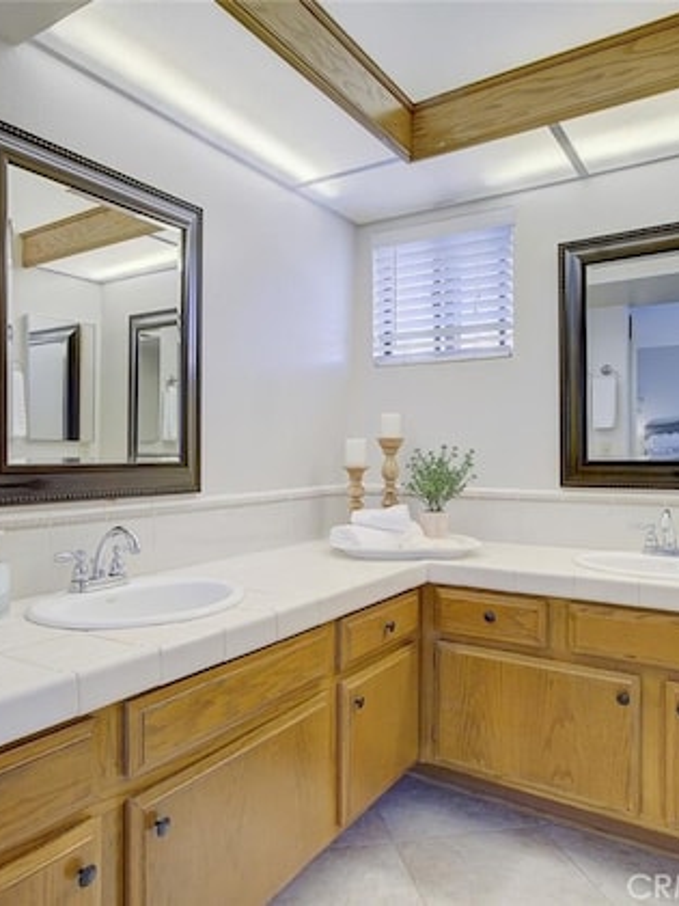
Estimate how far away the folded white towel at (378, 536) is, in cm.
224.8
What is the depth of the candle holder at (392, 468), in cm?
264.8
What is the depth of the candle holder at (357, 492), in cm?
265.0
